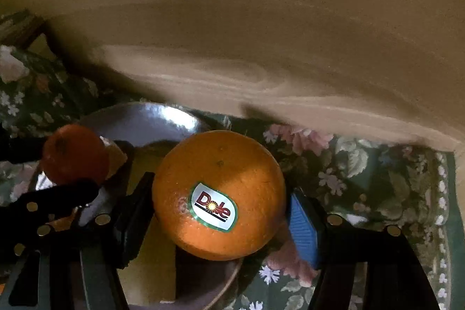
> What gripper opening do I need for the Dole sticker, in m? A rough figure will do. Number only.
0.02
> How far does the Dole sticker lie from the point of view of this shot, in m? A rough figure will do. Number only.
0.09
